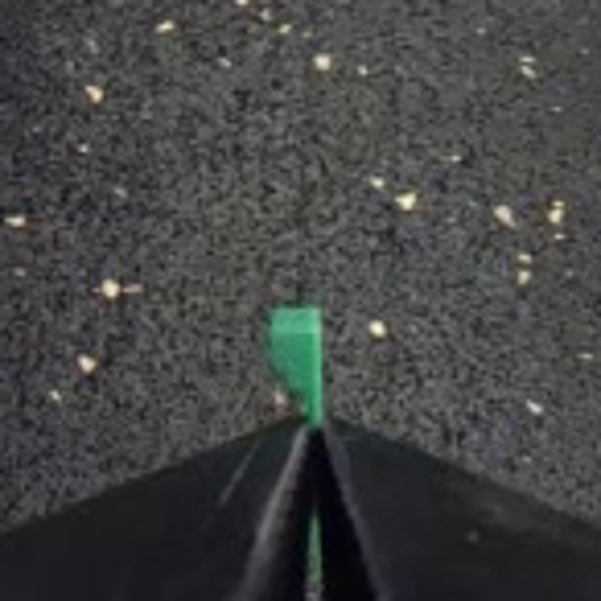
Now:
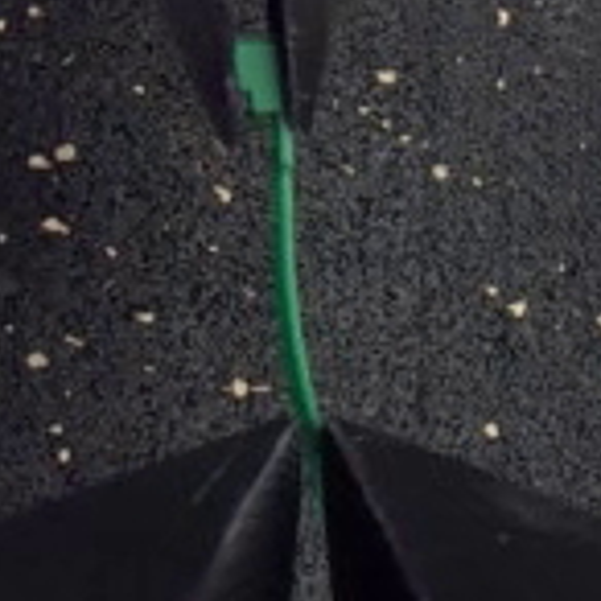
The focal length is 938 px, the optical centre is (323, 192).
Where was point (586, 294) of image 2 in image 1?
[483, 185]
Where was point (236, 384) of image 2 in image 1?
[107, 285]
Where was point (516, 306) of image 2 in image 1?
[404, 199]
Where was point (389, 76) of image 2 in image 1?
out of view
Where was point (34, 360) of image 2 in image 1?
out of view
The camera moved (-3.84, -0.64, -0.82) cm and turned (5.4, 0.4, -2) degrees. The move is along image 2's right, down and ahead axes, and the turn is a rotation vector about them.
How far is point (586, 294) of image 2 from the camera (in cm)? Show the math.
In image 1: (483, 185)
Lens distortion: too large to triangulate
Estimated depth: about 29.6 cm
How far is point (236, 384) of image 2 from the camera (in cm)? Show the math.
In image 1: (107, 285)
Lens distortion: small
With the camera's turn undone = (107, 285) rotated by (-5.4, -0.4, 2) degrees = (92, 368)
Disparity in x = 92 - 236 = -144 px
Pixels from centre = 92 - 323 = -231 px
Depth = (focal length * move right - pixels from centre * move ahead) / disparity = (938 * (-3.84) - (-231) * (-0.82)) / (-144) = (-3601.92 - 189.42) / (-144) = -3791.34 / (-144) = 26.3 cm
